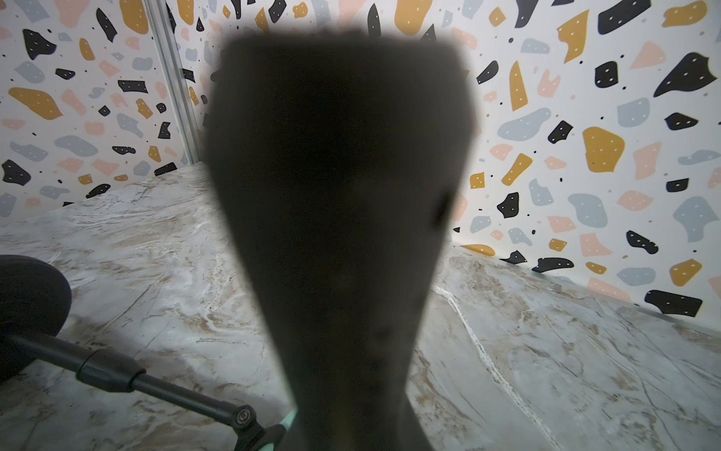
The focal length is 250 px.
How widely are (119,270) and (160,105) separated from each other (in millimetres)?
457

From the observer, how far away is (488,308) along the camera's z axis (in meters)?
0.342

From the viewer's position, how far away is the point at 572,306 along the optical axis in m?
0.354

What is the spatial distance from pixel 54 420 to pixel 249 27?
1.946 feet

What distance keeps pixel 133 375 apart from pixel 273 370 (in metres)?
0.115

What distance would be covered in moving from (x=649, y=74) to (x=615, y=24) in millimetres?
68

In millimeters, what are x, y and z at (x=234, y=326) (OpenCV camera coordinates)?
(-142, 113, 299)

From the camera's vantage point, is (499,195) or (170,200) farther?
(170,200)

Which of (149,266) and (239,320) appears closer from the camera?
(239,320)

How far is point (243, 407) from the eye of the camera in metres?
0.202

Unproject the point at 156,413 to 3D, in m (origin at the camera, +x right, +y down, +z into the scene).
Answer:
(-0.178, 0.157, 0.225)

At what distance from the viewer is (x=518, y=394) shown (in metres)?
0.256

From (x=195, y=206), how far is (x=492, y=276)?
555 mm

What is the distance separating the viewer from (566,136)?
34.9 cm

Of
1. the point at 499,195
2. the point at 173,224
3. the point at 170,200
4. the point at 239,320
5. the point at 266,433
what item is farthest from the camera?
the point at 170,200

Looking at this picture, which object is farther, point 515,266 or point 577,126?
point 515,266

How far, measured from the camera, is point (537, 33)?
1.053 feet

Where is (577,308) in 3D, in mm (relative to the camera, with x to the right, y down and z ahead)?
(309, 109, 351)

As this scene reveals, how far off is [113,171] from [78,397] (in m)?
0.538

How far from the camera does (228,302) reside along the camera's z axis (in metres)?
0.326

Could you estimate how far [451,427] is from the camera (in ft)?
0.751

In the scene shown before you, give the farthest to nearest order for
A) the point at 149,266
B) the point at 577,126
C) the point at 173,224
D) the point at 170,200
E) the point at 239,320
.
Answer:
the point at 170,200
the point at 173,224
the point at 149,266
the point at 577,126
the point at 239,320

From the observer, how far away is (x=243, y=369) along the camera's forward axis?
0.260m
